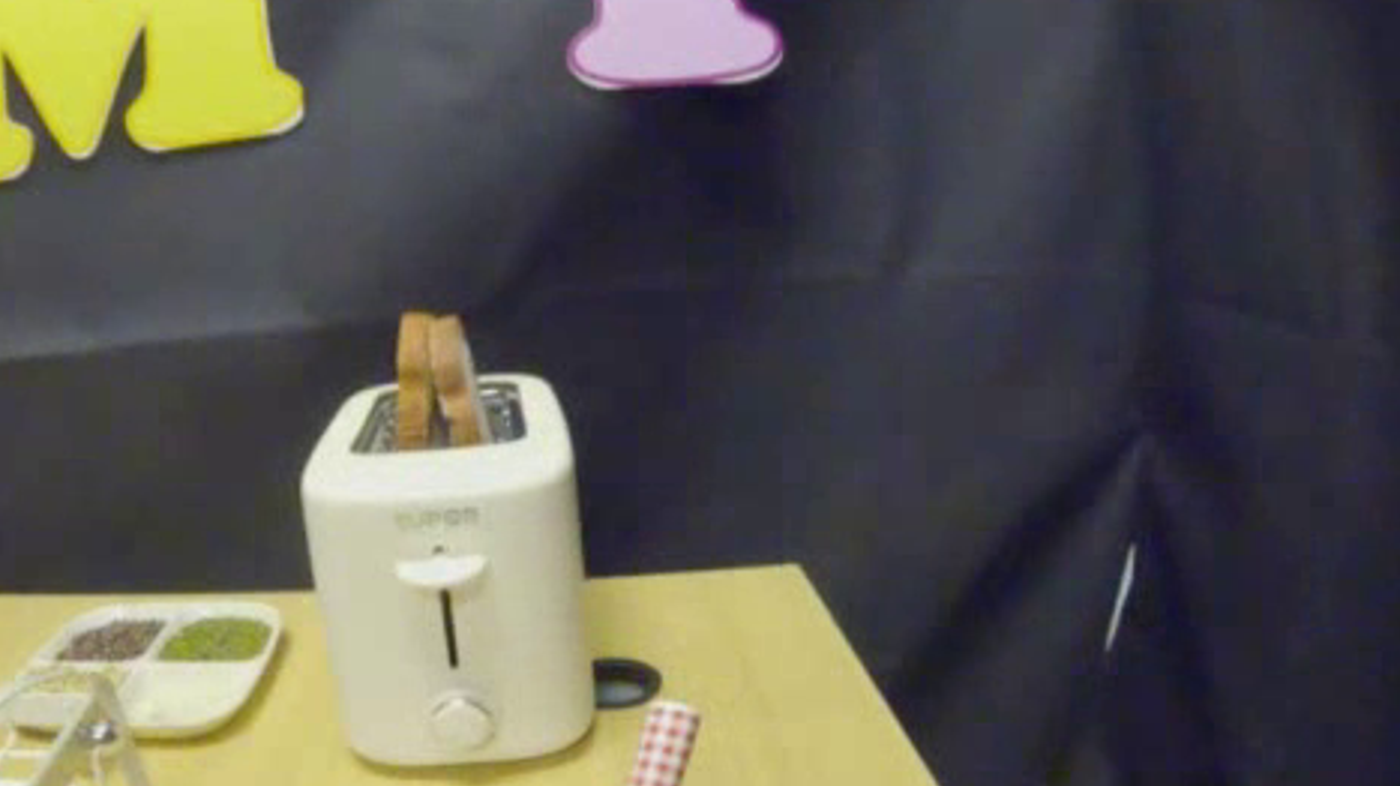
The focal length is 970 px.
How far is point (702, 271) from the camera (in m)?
0.719
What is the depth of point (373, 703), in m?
0.420
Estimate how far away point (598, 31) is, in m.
0.653
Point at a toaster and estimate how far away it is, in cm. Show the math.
Pixel: (442, 529)
Opposite edges: (313, 584), (579, 562)
Size in the image = sqrt((579 - 313)^2 + (584 - 562)^2) = 267 px
True size ≈ 11.6 cm
Depth = focal length * true size / size in the image = 970 * 11.6 / 267 = 42.1 cm
